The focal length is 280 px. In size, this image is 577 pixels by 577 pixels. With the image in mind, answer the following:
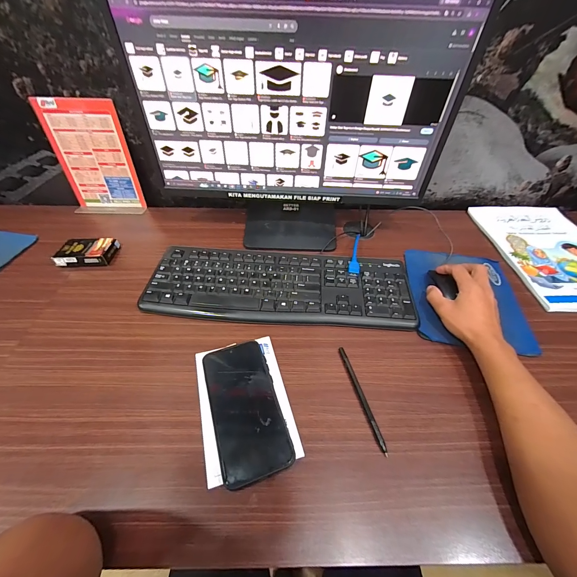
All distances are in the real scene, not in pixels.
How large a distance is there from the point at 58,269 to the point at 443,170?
31.96 inches

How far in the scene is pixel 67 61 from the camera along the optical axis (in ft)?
1.571

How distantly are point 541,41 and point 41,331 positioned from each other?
93.3cm

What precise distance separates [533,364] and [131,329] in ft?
1.979

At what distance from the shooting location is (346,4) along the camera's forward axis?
349 mm

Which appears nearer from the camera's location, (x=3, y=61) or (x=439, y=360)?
(x=439, y=360)

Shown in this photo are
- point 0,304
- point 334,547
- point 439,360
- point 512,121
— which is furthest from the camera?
point 512,121

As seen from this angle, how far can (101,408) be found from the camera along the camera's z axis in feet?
1.135

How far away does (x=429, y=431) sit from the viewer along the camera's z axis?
33.0 centimetres

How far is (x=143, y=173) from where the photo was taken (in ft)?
2.034

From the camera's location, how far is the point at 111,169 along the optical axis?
0.592 metres

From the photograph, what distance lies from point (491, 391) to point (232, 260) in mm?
424

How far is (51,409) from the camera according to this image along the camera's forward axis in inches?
13.66

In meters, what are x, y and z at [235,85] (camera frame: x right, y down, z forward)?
(-0.078, -0.301, 0.410)

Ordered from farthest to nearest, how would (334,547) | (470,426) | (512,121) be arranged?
1. (512,121)
2. (470,426)
3. (334,547)

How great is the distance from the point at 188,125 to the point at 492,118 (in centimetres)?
57.6

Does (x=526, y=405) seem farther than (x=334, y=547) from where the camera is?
Yes

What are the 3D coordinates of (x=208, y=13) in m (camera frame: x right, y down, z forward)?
(-0.103, -0.356, 0.359)

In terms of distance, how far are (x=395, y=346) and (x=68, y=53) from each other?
2.375ft

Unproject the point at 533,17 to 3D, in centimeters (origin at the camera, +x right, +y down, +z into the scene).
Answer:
(39.0, -43.1, 44.1)

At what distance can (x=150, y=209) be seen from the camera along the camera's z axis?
652mm

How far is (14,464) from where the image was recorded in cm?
30.2

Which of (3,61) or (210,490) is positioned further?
(3,61)
